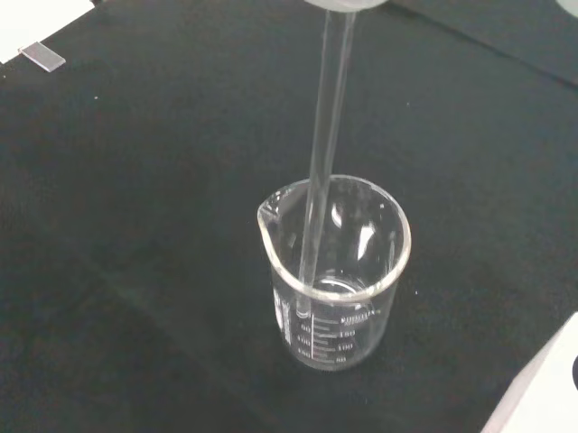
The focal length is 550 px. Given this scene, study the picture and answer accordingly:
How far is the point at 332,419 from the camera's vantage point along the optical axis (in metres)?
0.302

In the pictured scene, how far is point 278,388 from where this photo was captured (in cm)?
31.3

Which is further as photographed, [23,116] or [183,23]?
[183,23]

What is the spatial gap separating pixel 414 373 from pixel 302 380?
0.064m

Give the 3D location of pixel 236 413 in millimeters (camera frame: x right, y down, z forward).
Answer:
(-31, 108, 305)

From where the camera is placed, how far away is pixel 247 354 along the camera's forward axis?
324mm

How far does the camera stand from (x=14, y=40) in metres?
0.502

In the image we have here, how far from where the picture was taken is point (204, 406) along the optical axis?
0.308m

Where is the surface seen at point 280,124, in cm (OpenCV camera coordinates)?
(-0.9, -7.3, 43.3)

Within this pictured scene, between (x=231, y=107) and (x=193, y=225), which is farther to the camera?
(x=231, y=107)

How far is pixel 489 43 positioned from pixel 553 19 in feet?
0.234

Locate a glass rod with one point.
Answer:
[324,159]

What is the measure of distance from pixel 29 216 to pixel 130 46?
18.8cm

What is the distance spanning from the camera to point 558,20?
0.499 meters

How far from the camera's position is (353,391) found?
31.1cm

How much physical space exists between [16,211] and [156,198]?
97 millimetres

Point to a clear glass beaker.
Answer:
[337,275]

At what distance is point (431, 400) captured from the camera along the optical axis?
1.008 ft

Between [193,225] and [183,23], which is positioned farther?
[183,23]
